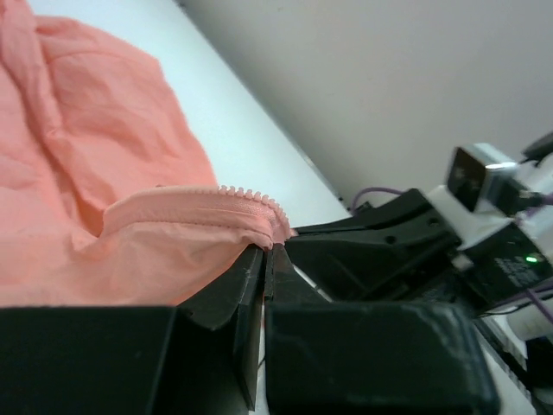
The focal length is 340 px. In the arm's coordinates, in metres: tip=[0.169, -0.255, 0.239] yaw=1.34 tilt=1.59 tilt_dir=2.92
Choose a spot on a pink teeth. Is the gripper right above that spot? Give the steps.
Pink teeth: pixel (251, 197)
Going straight down, the gripper lands at: (265, 249)
Gap right in the picture ≈ -0.020 m
Gap up in the picture ≈ 0.007 m
Picture right, in the arm's axes = (cos(yaw), sin(yaw)) = (cos(1.34), sin(1.34)) = (0.229, 0.973)
Picture up, in the arm's axes = (-sin(yaw), cos(yaw)) = (-0.973, 0.229)
Move = gap right × picture right + gap up × picture up = -0.020 × (0.229, 0.973) + 0.007 × (-0.973, 0.229) = (-0.011, -0.018) m
New position = tip + move = (0.169, -0.255) + (-0.011, -0.018) = (0.158, -0.273) m
Distance to move = √((-0.011)² + (-0.018)²) = 0.021 m
Lined up (within 0.02 m)? 0.021 ≥ 0.02, so no
